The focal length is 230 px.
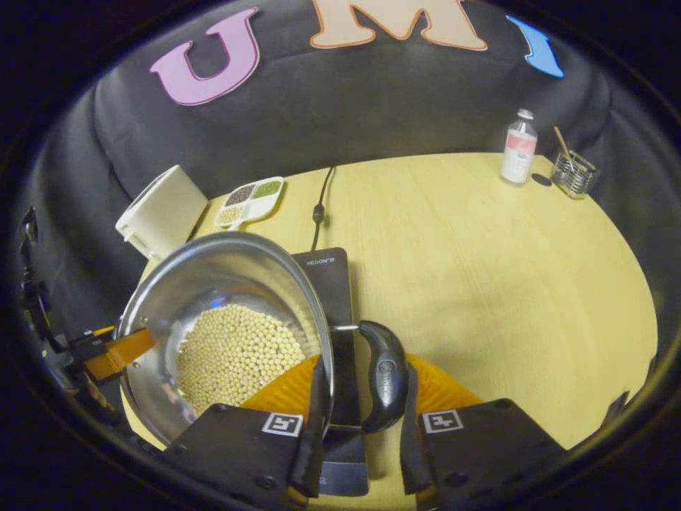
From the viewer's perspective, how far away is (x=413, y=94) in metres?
0.343

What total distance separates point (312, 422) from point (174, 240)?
0.480m

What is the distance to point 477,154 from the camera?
17.97 inches

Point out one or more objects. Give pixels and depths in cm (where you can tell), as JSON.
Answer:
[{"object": "glass holder", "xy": [572, 174]}, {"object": "small bottle", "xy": [518, 146], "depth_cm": 27.9}, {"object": "cooktop", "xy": [328, 273], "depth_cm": 24.1}, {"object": "pot", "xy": [214, 277], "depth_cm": 22.3}, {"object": "yellow table", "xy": [469, 269], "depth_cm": 27.1}]

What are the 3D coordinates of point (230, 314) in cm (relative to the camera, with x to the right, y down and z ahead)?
(-12.3, 7.2, 22.3)

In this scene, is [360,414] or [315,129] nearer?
[360,414]

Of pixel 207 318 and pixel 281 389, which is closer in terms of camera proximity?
pixel 281 389

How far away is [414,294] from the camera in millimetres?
268

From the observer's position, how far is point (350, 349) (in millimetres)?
182

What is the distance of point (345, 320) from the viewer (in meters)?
0.202

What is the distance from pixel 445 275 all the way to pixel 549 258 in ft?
0.615

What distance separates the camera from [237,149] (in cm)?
42.5

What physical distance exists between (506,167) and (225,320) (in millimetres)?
558

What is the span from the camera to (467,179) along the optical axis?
1.291 ft

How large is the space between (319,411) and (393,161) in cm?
53.9

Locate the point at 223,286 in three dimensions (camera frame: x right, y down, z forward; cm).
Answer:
(-13.1, 3.8, 22.9)

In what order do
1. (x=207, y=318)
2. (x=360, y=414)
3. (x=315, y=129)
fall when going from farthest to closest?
(x=315, y=129) → (x=207, y=318) → (x=360, y=414)

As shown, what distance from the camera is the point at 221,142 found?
0.397m
